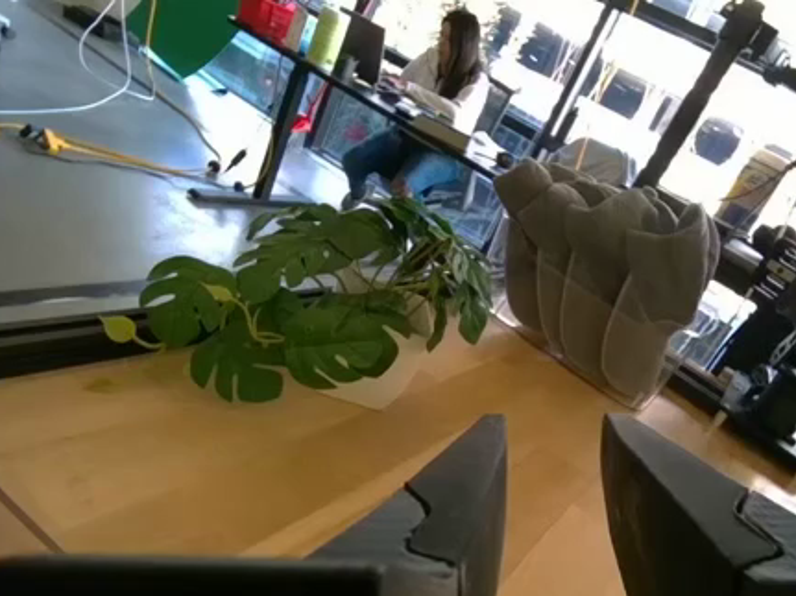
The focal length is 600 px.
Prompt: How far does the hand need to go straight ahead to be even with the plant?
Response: Approximately 21.9 cm.

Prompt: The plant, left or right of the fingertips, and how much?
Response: Close to 13.3 cm left.

